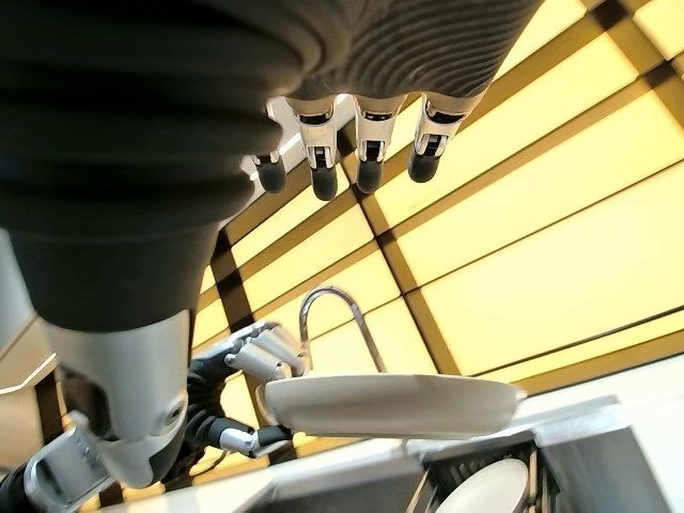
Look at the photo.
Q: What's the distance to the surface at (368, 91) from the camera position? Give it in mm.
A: roughly 84 mm
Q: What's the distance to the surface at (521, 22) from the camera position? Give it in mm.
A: roughly 66 mm
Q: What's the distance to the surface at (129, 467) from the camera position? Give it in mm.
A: roughly 133 mm
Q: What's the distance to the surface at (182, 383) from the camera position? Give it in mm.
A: roughly 105 mm
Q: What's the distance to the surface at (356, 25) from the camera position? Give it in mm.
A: roughly 61 mm
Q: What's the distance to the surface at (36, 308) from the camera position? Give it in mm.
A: roughly 69 mm
